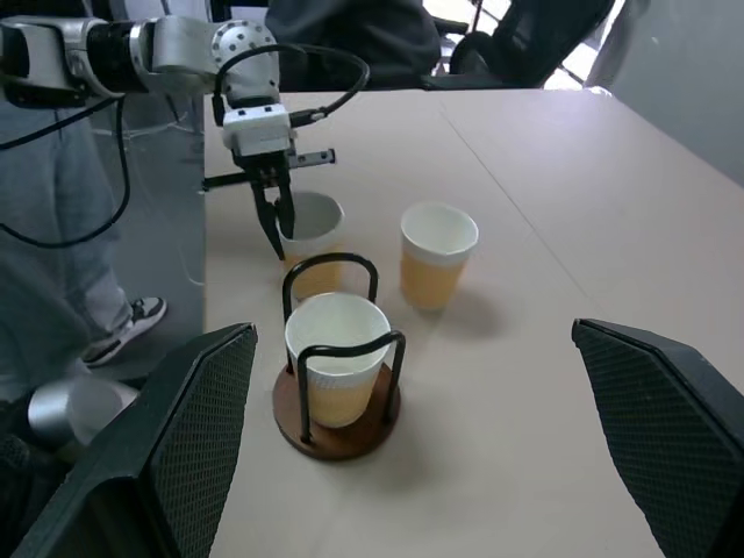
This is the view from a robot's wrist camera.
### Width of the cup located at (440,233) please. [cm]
6.0 cm

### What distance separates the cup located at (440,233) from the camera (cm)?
44.6 cm

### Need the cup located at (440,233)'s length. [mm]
101 mm

